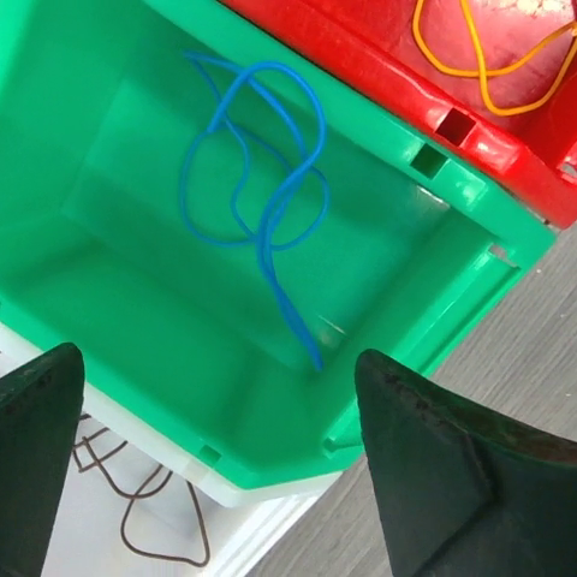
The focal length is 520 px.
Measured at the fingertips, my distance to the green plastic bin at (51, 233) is 11 cm.
